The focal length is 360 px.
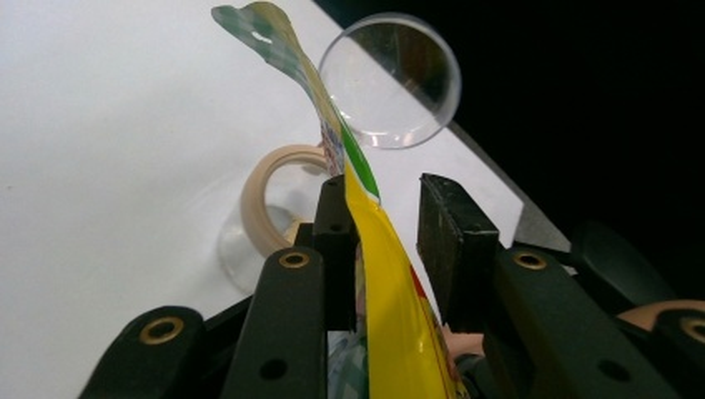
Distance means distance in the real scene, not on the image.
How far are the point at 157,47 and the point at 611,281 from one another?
1.630 ft

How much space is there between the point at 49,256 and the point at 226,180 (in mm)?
122

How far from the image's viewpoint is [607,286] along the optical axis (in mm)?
377

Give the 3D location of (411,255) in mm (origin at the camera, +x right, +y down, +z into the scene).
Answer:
(57, 54, 351)

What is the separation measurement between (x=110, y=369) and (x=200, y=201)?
0.238 meters

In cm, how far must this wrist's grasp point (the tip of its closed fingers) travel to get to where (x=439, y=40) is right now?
11.0

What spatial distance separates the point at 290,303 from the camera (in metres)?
0.062

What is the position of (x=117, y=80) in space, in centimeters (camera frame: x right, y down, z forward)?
(-18.5, -9.4, 28.2)

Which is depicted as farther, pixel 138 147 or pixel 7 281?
pixel 138 147

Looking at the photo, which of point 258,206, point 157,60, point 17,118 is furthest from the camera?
point 157,60

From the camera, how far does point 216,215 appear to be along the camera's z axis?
10.84 inches

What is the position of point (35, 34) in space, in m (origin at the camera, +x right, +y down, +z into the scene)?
(-0.235, -0.123, 0.266)

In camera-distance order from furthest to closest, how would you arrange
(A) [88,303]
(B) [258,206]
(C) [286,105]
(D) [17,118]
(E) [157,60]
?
(C) [286,105]
(E) [157,60]
(D) [17,118]
(A) [88,303]
(B) [258,206]

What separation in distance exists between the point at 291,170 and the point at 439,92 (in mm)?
165

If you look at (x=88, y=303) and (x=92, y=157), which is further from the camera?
(x=92, y=157)

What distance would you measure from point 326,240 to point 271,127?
0.893 ft

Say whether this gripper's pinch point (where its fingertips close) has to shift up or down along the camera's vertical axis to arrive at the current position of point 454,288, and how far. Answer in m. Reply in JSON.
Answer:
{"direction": "down", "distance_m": 0.018}

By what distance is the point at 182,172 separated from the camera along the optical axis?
0.276 m

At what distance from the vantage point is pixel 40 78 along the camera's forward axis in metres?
0.255

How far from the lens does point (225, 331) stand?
0.218 ft

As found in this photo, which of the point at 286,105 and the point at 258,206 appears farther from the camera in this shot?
the point at 286,105

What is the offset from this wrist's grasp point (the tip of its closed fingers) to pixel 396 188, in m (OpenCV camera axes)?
(0.036, -0.013, 0.265)

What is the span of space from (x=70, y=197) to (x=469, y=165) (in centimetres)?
39.9

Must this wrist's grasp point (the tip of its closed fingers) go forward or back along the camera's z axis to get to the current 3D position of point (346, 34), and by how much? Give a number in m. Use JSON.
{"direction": "forward", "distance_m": 0.074}

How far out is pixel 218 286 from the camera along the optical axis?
0.837 feet

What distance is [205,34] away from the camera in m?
0.342

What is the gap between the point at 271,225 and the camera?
0.194m
